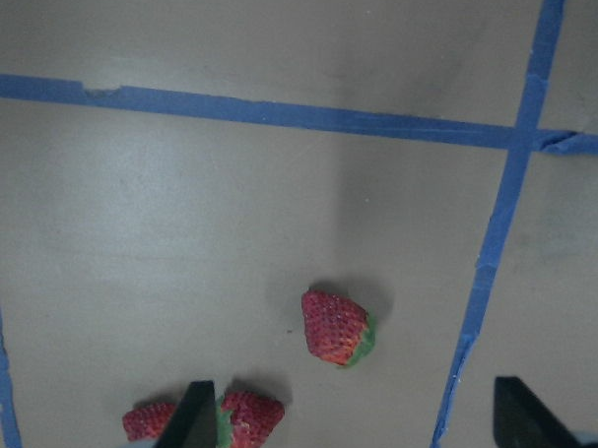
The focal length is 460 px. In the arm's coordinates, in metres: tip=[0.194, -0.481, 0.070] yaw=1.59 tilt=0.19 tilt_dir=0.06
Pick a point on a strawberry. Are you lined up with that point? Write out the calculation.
Strawberry: at (338, 326)
Going straight down, the gripper lands at: (343, 324)
Error right in the picture ≈ -0.003 m
Error up in the picture ≈ -0.001 m
Picture right, in the arm's axes = (cos(yaw), sin(yaw)) = (cos(1.59), sin(1.59)) = (-0.019, 1.000)
Picture up, in the arm's axes = (-sin(yaw), cos(yaw)) = (-1.000, -0.019)
Move = error right × picture right + error up × picture up = -0.003 × (-0.019, 1.000) + (-0.001) × (-1.000, -0.019) = (0.001, -0.003) m
Goal = tip + move = (0.194, -0.481) + (0.001, -0.003) = (0.195, -0.484) m
Distance to move = √(0.001² + (-0.003)²) = 0.003 m
Lined up (within 0.02 m)? 0.003 < 0.02, so yes
